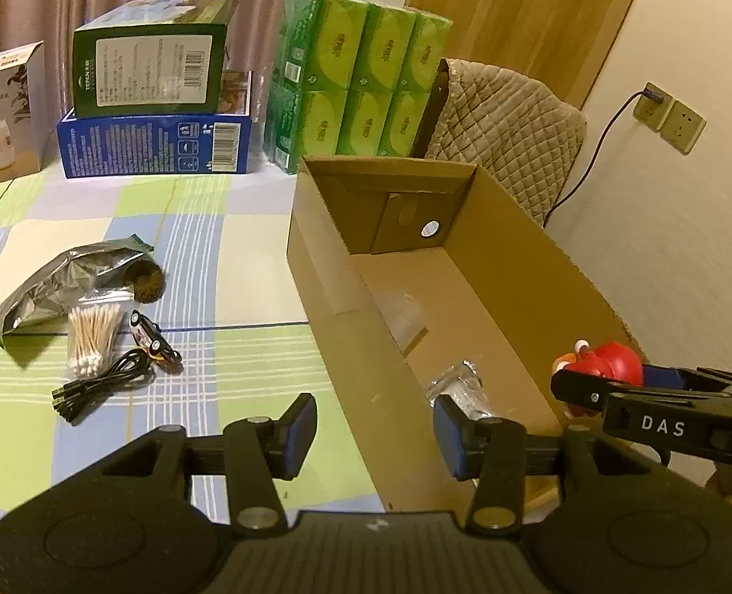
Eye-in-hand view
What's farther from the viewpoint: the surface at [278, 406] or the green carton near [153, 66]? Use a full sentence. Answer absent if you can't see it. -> Depth comparison of the surface at [278, 406] and the green carton near [153, 66]: the farther is the green carton near [153, 66].
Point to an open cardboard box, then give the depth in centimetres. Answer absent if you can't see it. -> [322, 265], 31.7 cm
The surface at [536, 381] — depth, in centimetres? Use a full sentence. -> Along the camera's viewing axis, the surface at [536, 381] is 39.2 cm out.
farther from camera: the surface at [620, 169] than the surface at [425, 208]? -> yes
